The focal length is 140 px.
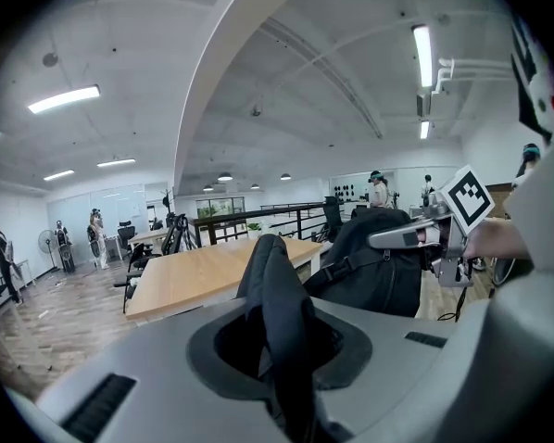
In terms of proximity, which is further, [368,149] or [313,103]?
[368,149]

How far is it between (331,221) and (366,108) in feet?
10.550

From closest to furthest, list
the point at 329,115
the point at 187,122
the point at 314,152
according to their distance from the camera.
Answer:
the point at 187,122 → the point at 329,115 → the point at 314,152

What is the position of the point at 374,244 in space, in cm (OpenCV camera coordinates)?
(15.3, 3.5, 18.9)

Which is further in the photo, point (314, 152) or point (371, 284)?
point (314, 152)

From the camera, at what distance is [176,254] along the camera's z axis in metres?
1.092

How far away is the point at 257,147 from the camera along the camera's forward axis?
5736 mm

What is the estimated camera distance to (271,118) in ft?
12.246

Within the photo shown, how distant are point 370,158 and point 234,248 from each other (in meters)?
6.782

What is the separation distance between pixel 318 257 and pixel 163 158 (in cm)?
624.9

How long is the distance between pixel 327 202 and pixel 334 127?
372.2 centimetres

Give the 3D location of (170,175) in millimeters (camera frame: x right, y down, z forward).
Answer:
(-4120, -1804, 4578)

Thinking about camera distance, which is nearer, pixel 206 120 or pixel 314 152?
pixel 206 120

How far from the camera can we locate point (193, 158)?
211.41 inches

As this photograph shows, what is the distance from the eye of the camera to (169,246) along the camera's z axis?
80.58 inches

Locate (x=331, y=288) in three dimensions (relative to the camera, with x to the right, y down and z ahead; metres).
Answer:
(0.091, 0.113, 0.211)

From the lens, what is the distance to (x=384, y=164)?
486.8 cm

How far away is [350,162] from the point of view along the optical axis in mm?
5745

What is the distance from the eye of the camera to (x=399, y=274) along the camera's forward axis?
16.3cm

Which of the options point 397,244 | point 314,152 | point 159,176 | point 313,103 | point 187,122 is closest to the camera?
point 397,244

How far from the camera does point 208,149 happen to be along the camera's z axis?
494.0cm

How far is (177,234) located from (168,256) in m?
0.254

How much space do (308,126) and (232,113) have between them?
2.532 meters
